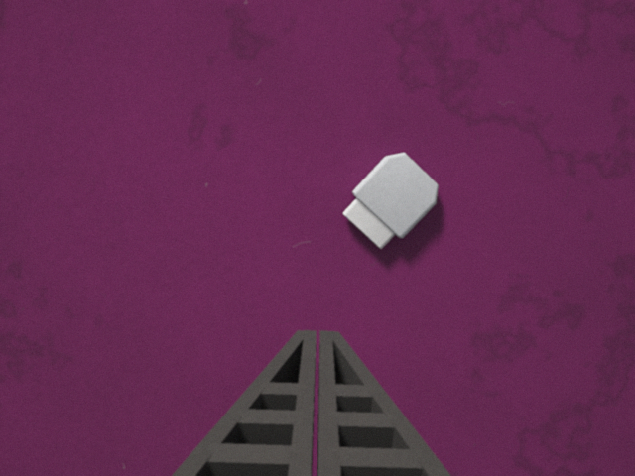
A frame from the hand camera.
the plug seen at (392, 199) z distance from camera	15.0cm.
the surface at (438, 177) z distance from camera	15.5cm.
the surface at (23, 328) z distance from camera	16.7cm.
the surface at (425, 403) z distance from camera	16.8cm.
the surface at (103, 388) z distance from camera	17.0cm.
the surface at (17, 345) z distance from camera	16.8cm.
